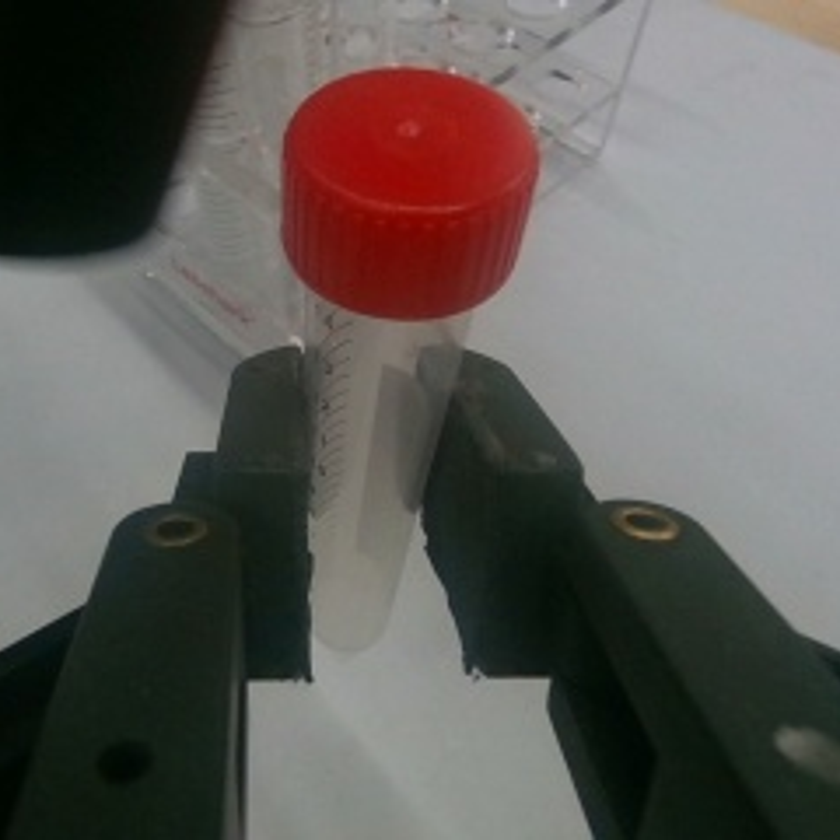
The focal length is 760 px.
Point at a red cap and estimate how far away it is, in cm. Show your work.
Location: (411, 148)
Edges: (285, 196), (530, 196)
Span in the image = 530 - 285 = 245 px
Real span ≈ 1.9 cm
Distance from the camera = focal length * real span / span in the image = 760 * 1.9 / 245 = 5.9 cm
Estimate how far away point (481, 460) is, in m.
0.078
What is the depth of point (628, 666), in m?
0.062
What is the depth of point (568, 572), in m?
0.075
